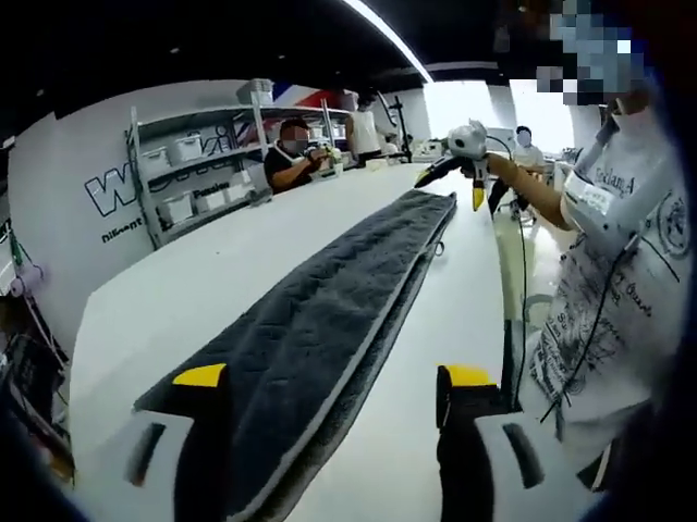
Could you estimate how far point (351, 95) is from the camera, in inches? 162.8 inches
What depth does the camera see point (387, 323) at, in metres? 0.212 metres
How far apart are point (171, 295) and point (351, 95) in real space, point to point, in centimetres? 539.7 centimetres
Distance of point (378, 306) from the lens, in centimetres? 23.1 centimetres
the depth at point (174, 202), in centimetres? 178.3 centimetres
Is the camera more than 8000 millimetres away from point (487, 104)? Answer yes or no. no
